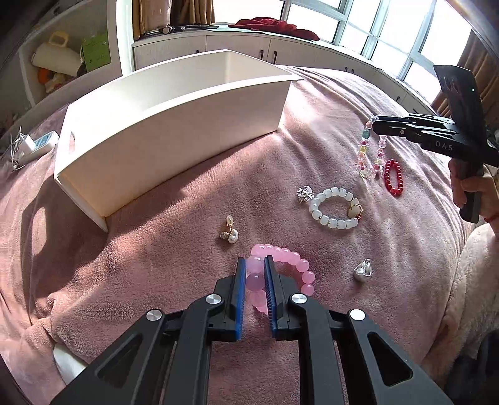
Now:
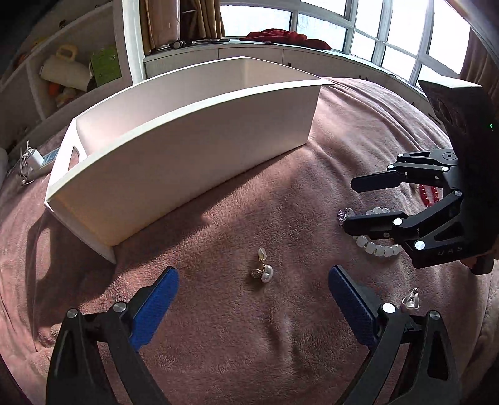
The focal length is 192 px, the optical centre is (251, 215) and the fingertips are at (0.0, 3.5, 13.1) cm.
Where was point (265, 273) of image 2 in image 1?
[231, 235]
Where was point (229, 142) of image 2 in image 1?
[207, 128]
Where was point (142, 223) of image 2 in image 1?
[131, 196]
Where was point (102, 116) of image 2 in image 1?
[96, 105]
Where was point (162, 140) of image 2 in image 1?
[152, 128]
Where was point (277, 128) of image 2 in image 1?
[251, 117]
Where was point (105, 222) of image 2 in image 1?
[101, 196]
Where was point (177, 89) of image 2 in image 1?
[165, 81]
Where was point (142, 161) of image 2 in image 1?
[136, 144]
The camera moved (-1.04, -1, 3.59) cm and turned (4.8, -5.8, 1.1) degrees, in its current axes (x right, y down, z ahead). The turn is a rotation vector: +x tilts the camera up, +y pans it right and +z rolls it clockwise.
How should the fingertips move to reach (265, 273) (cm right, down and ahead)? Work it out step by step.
In image 1: (231, 235)
Lens distortion: too large to triangulate
Depth by eye ≈ 14.1 cm
Right of the camera ≈ 1.1 cm
Down from the camera ≈ 4.4 cm
Offset = (right, down, depth) - fingertips = (1.1, 4.4, 14.1) - (0.0, 3.5, 13.1) = (1.1, 0.9, 1.0) cm
Between the fingers? maybe
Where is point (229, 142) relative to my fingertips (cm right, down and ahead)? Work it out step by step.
In image 1: (207, 128)
Lens distortion: small
Corrected for the turn = (207, 128) rotated by (-4.8, 5.8, -1.1) degrees = (227, 149)
Parallax in y = 149 - 142 = 7 px, too small to triangulate
Depth by eye ≈ 15.9 cm
Right of the camera ≈ -2.0 cm
Down from the camera ≈ -6.4 cm
Offset = (right, down, depth) - fingertips = (-2.0, -6.4, 15.9) - (0.0, 3.5, 13.1) = (-2.0, -9.9, 2.8) cm
Between the fingers? no
